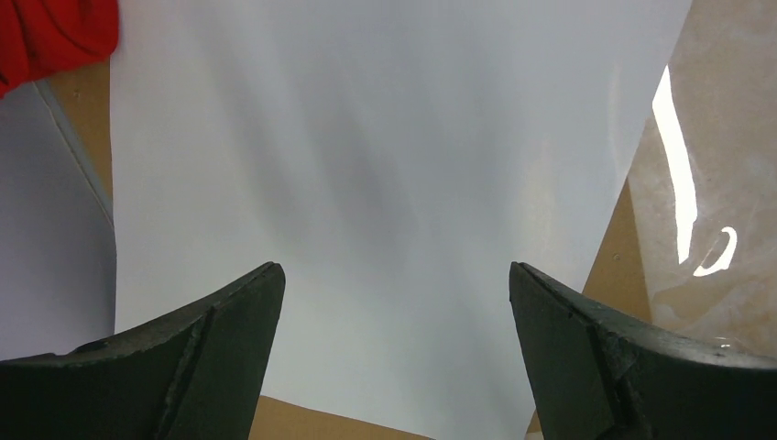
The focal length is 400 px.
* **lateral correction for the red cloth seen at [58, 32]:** Left
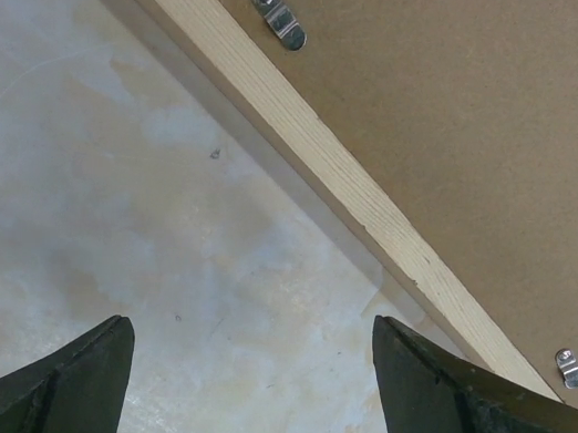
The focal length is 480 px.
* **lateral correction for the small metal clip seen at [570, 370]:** Right
